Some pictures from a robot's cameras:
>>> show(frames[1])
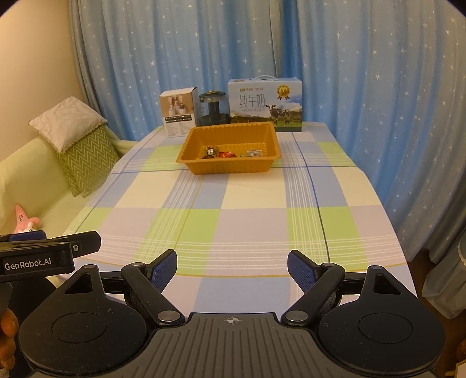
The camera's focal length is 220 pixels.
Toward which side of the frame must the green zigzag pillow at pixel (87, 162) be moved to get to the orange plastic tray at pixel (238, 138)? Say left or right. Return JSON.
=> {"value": "right"}
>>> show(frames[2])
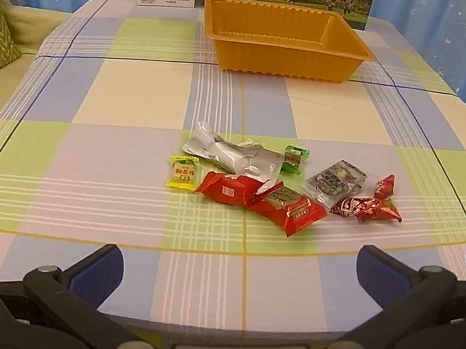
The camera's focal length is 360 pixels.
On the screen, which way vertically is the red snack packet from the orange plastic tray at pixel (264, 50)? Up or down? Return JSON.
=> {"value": "down"}
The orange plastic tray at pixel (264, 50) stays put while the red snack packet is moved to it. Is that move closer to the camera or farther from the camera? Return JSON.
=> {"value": "farther"}
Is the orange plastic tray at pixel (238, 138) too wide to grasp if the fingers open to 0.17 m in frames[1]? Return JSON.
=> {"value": true}
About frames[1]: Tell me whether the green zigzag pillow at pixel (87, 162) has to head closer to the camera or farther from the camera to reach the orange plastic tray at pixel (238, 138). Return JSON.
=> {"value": "closer"}
